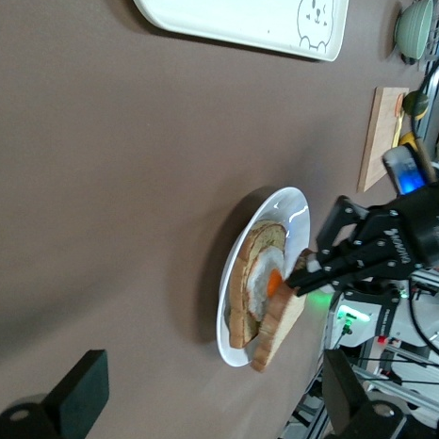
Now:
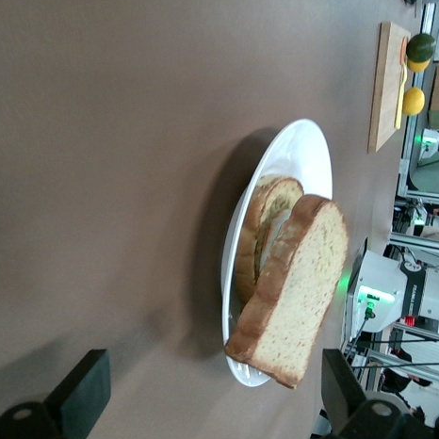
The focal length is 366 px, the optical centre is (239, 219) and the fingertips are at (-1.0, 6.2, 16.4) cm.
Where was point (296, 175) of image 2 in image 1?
[281, 222]
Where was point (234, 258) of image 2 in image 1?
[229, 276]
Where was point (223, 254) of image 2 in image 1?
[222, 273]
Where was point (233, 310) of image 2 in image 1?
[224, 312]
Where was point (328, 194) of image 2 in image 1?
[306, 240]
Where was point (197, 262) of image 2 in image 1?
[204, 277]
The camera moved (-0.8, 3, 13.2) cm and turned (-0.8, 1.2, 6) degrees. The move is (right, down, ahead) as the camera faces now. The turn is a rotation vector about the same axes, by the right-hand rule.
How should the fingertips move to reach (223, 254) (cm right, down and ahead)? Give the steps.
In image 1: (222, 273)
Lens distortion: small, but the shift is too small to rely on once the turn is undone
Estimated depth ≈ 24.9 cm
Right of the camera = (x - centre x) × depth / focal length = (223 - 239) × 24.9 / 366 = -1.1 cm
Down from the camera = (y - centre y) × depth / focal length = (254 - 219) × 24.9 / 366 = 2.4 cm
From the fingertips = (right, down, depth) - fingertips = (-1.1, 2.4, 24.9) - (-1.0, 6.2, 16.4) = (-0.1, -3.8, 8.5) cm
Between the fingers? no
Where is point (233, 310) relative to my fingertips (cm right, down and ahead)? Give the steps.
In image 1: (224, 312)
Lens distortion: small
Corrected for the turn = (224, 312) rotated by (0.8, -1.2, -6) degrees = (226, 308)
Disparity in x = 226 - 233 = -7 px, too small to triangulate
Estimated depth ≈ 28.0 cm
Right of the camera = (x - centre x) × depth / focal length = (233 - 239) × 28.0 / 366 = -0.5 cm
Down from the camera = (y - centre y) × depth / focal length = (310 - 219) × 28.0 / 366 = 7.0 cm
From the fingertips = (right, down, depth) - fingertips = (-0.5, 7.0, 28.0) - (-1.0, 6.2, 16.4) = (0.5, 0.8, 11.6) cm
Between the fingers? no
